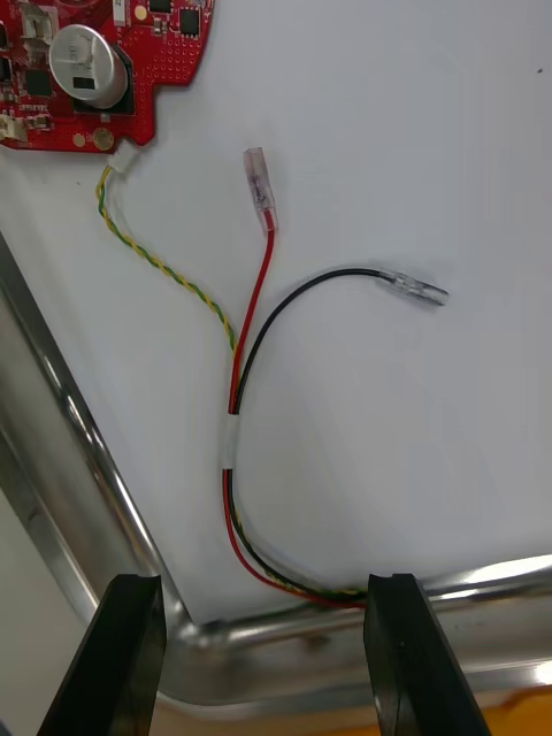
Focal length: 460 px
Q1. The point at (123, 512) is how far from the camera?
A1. Its depth is about 7.0 in.

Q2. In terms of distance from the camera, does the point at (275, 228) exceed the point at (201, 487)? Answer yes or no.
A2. No.

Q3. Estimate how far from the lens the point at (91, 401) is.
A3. Around 6.6 in.

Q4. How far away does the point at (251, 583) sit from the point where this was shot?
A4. 7.5 in, roughly.

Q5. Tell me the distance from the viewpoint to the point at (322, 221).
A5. The camera is 5.5 in from the point at (322, 221).

